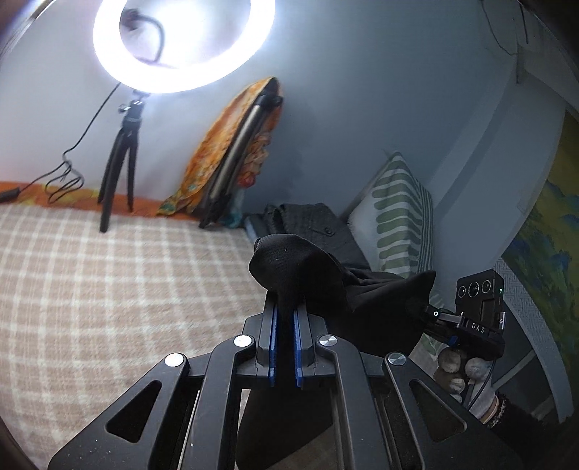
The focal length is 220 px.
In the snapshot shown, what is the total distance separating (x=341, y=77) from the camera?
0.409 meters

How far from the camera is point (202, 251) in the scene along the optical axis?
1.235ft

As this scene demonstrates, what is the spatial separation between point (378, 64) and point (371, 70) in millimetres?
32

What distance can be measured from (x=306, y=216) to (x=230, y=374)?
460 millimetres

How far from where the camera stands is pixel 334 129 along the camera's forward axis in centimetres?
52.1

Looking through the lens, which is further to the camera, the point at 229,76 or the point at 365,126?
the point at 365,126

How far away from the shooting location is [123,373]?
0.508 ft

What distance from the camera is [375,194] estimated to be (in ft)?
2.339

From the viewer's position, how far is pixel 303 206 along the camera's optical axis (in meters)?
0.521

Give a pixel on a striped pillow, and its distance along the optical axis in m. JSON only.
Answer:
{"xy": [398, 217], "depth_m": 0.685}

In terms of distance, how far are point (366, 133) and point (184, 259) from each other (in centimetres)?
59.0

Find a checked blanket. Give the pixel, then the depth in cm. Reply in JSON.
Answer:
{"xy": [108, 275], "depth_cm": 22.8}

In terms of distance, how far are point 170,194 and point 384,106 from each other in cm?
63.0

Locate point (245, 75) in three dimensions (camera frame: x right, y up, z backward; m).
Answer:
(-0.074, 0.308, -0.327)

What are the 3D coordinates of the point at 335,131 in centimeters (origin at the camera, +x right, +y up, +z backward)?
(13.2, 28.9, -52.7)

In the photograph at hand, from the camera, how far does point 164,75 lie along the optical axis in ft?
0.669

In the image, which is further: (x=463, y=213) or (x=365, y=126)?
(x=463, y=213)

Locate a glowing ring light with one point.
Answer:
(182, 45)

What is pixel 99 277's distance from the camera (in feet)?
0.710

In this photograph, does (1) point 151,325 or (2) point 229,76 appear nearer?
(1) point 151,325
